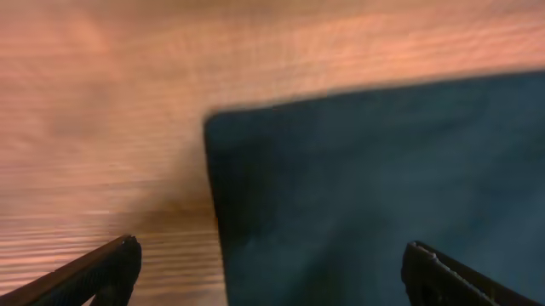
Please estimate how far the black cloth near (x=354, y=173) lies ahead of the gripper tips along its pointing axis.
67 millimetres.
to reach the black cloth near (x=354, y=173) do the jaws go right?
Yes.
